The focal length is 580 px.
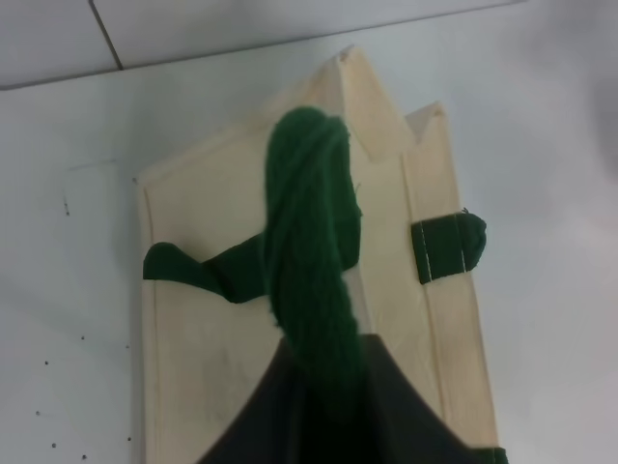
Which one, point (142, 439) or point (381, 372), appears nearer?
point (381, 372)

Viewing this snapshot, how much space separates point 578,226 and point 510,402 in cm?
15.7

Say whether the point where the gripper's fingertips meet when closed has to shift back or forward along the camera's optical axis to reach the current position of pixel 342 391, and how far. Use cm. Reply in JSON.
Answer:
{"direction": "back", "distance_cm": 3.0}

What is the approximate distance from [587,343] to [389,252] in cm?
17.6

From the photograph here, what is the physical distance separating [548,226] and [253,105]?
0.266 m

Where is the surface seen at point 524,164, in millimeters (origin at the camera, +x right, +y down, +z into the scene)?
(178, -60, 499)

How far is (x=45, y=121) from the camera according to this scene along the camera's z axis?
474mm

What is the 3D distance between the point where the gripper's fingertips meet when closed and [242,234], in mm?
337

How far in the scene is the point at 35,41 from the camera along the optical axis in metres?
0.430

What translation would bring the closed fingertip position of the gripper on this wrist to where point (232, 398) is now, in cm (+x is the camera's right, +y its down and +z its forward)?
(-6.4, 9.0, 31.0)

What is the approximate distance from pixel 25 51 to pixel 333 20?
24.2cm

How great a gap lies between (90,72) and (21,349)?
22.6cm

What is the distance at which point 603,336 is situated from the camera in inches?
18.73

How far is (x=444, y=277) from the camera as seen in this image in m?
0.459

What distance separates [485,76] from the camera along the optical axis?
1.679 ft

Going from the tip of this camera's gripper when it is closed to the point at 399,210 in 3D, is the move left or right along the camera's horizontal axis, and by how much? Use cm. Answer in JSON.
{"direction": "right", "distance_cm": 6.5}

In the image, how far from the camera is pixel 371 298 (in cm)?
45.1

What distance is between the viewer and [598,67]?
0.522 meters

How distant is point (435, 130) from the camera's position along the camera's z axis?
48.9cm

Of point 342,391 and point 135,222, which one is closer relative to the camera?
point 342,391

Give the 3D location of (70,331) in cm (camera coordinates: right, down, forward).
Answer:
(-18.4, 7.2, 44.6)

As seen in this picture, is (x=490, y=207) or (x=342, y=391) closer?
(x=342, y=391)

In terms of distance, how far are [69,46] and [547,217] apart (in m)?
0.402

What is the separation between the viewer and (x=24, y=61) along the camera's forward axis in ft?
1.476

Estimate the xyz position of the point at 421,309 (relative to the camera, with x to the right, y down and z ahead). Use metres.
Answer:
(0.083, 0.057, 0.452)
